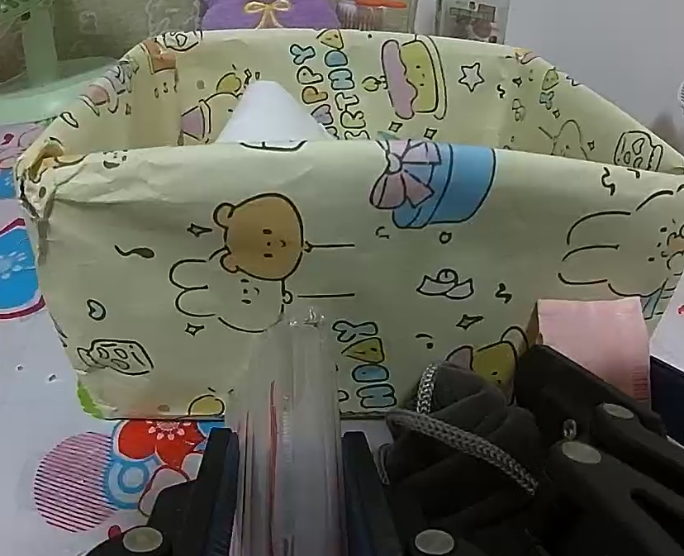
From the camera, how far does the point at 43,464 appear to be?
5.59 inches

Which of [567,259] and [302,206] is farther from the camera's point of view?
[567,259]

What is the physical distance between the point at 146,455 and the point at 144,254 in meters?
0.080

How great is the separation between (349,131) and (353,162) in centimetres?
15.1

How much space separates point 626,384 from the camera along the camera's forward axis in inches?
5.08

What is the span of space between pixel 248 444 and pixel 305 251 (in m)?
0.045

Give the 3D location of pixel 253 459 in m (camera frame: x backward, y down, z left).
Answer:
(-0.101, 0.038, 0.018)

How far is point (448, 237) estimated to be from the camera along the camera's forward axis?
0.394 ft

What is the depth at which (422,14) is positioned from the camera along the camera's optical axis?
0.492m

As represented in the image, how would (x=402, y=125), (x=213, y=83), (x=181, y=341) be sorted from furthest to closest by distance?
(x=402, y=125), (x=213, y=83), (x=181, y=341)

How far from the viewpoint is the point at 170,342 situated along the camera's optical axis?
0.128 m

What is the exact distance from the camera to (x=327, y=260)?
0.118 m

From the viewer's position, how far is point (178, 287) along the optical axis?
4.57 inches

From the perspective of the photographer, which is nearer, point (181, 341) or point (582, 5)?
point (181, 341)

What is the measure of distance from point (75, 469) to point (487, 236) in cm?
14.5

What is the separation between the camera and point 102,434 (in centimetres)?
15.5

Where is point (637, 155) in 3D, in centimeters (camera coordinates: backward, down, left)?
(-15.3, -4.3, -10.4)

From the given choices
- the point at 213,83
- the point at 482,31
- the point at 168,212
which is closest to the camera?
the point at 168,212

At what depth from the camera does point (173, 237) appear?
0.350ft

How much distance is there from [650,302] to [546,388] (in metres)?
0.060

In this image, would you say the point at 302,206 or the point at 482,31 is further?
the point at 482,31

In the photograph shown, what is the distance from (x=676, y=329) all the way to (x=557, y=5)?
0.556 meters

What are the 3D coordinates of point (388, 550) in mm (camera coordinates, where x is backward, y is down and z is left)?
(-69, 41, -8)
